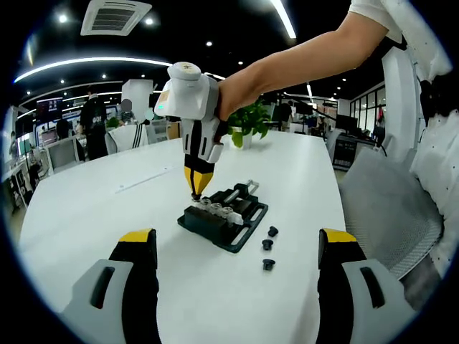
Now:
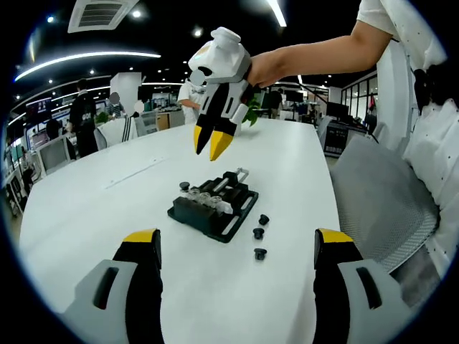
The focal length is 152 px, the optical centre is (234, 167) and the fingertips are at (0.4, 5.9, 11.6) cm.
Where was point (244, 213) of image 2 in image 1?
[254, 225]
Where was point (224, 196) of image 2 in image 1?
[235, 207]
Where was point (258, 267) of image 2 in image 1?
[266, 277]
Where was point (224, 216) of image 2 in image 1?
[234, 226]
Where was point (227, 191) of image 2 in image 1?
[238, 203]
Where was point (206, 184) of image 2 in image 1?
[217, 195]
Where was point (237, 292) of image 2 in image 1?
[243, 301]
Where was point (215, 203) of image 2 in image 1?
[226, 213]
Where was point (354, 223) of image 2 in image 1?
[362, 235]
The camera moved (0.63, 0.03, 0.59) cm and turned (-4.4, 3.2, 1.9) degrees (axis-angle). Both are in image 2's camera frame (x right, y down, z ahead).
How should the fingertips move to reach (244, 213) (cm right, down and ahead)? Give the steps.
In image 1: (254, 225)
Lens distortion: small
Corrected for the turn = (254, 225) rotated by (4.4, -3.2, -1.9) degrees = (247, 211)
Shift in x = 247 − 244 = 3 px, too small to triangulate
Estimated depth ≈ 27.3 cm
Right of the camera ≈ 1.9 cm
Down from the camera ≈ 8.7 cm
Offset = (right, down, depth) − fingertips = (1.9, 8.7, 27.3) − (0.4, 5.9, 11.6) = (1.5, 2.8, 15.7) cm
Between the fingers? no
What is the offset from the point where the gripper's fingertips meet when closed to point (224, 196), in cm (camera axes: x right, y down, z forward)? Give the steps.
In image 1: (235, 207)
Lens distortion: small
Corrected for the turn = (235, 207) rotated by (4.4, -3.2, -1.9) degrees = (228, 195)
Shift in x = 228 − 224 = 4 px, too small to triangulate
Estimated depth ≈ 27.7 cm
Right of the camera ≈ -1.8 cm
Down from the camera ≈ 5.5 cm
Offset = (right, down, depth) − fingertips = (-1.8, 5.5, 27.7) − (0.4, 5.9, 11.6) = (-2.2, -0.4, 16.1) cm
Between the fingers? no
